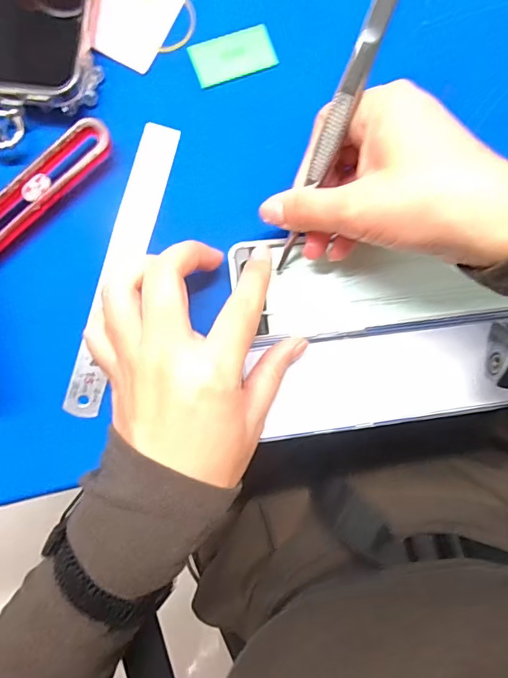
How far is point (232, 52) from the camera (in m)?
0.27
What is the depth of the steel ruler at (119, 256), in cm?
26.2
